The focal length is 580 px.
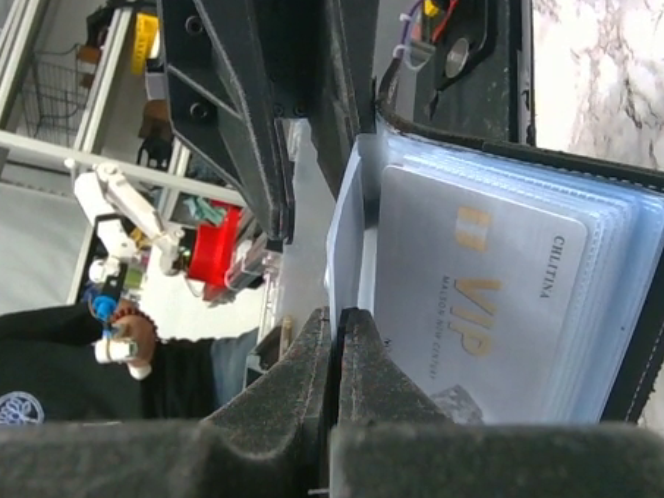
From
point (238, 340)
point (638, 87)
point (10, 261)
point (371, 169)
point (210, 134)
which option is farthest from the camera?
point (10, 261)

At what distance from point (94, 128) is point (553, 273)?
2154 millimetres

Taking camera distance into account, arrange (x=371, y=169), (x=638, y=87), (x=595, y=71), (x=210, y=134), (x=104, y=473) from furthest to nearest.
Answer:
(x=595, y=71) > (x=638, y=87) > (x=210, y=134) > (x=371, y=169) > (x=104, y=473)

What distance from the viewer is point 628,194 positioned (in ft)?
0.412

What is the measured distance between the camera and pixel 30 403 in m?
1.028

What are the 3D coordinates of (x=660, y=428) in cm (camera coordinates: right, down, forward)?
(12.4, 6.8, 20.8)

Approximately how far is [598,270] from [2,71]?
7.508ft

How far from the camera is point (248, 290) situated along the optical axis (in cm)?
121.8

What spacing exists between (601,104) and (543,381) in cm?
19.2

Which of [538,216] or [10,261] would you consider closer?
[538,216]

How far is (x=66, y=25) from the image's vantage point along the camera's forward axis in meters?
2.239

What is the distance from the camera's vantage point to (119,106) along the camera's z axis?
230.6cm

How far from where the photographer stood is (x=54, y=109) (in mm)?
2198

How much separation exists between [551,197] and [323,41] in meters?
0.101

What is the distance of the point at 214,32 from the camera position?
6.51 inches

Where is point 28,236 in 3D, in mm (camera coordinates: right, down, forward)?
(-1223, -51, 2390)

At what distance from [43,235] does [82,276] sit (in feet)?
0.738

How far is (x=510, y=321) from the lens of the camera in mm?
138

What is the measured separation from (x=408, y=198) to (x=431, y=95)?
33.3 centimetres

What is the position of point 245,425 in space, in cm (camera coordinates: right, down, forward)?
(-1.1, 2.3, 7.7)

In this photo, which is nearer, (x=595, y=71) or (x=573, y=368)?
(x=573, y=368)

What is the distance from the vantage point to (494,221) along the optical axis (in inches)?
5.35

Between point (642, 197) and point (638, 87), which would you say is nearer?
point (642, 197)
